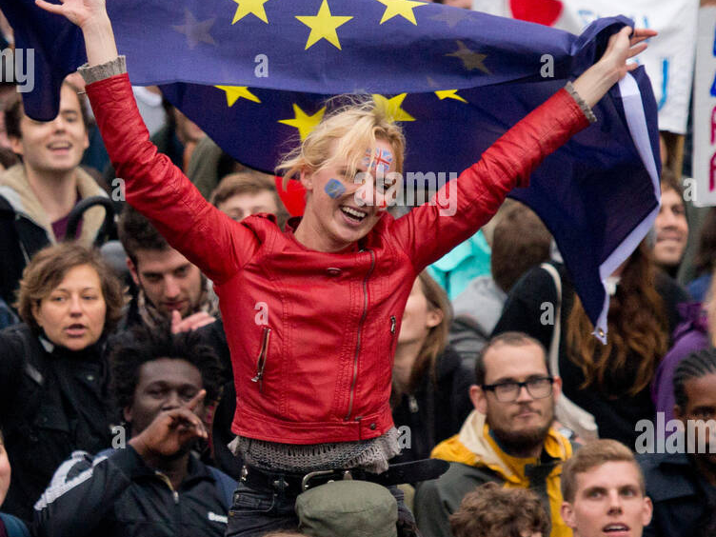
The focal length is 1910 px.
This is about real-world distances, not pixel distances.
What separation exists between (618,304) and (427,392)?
92cm

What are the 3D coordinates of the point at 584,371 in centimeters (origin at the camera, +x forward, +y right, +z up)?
(807, 96, -44)

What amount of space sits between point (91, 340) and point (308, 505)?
2.56 meters

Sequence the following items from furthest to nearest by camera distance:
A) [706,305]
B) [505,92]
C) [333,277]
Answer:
[706,305], [505,92], [333,277]

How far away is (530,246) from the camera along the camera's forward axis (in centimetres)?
863

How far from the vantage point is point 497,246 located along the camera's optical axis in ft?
28.6

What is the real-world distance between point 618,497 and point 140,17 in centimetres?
244

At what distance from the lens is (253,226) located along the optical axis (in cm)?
564

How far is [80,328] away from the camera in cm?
771

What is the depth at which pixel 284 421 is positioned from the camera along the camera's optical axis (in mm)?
5590

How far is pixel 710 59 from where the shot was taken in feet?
28.4

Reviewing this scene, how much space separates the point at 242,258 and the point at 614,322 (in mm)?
2968

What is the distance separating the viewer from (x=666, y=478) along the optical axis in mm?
7464

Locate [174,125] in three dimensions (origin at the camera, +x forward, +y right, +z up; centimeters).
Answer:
(998, -96, 75)

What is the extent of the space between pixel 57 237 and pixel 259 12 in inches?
104

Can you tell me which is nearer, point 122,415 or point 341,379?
point 341,379

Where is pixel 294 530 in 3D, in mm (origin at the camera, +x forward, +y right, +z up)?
(5552, -183, -761)

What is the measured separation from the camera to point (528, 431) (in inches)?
293

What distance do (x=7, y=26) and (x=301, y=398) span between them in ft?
17.5

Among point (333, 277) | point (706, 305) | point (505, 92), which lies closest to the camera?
point (333, 277)

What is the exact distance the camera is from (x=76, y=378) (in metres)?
7.68
